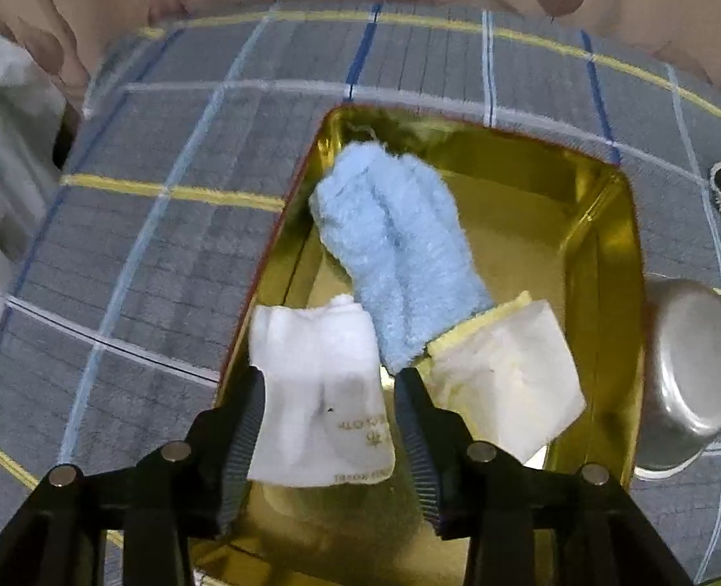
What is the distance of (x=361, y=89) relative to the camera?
0.262 metres

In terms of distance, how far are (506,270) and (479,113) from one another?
0.122 metres

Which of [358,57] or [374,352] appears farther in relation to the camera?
[358,57]

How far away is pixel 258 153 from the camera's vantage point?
0.245m

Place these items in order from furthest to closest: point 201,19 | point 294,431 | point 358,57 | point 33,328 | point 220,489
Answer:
point 201,19 > point 358,57 > point 33,328 > point 294,431 > point 220,489

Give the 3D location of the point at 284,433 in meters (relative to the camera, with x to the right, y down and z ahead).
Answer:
(-0.031, 0.059, 0.154)

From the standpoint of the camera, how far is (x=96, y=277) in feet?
0.702

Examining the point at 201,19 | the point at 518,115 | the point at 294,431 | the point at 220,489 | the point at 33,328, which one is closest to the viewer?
the point at 220,489

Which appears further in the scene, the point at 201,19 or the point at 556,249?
the point at 201,19

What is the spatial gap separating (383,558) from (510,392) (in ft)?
0.329

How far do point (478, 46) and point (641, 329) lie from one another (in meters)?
0.264

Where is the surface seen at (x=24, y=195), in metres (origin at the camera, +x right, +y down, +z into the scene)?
(-0.587, -0.164, 0.485)

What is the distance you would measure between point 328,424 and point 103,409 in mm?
136

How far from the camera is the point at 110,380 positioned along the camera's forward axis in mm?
190

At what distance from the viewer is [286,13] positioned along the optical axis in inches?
12.10

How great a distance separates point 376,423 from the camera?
6.13 inches

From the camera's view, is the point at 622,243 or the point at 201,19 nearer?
the point at 622,243

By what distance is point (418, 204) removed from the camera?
181 mm

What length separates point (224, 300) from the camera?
20.9 cm

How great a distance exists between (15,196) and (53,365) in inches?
20.74

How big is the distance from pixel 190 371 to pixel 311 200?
111 millimetres

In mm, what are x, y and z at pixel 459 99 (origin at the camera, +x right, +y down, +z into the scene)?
(75, -140, 256)

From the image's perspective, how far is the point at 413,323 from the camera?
0.168 m
